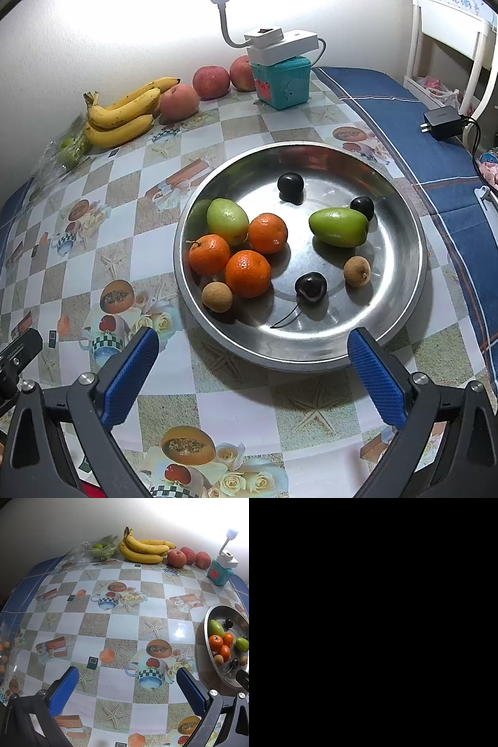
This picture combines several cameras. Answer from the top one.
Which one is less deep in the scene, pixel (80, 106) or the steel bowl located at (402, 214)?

the steel bowl located at (402, 214)

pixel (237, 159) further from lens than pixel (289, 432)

yep

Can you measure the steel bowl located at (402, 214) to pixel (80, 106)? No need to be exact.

~69 centimeters

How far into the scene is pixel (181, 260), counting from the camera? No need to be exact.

~20 centimeters

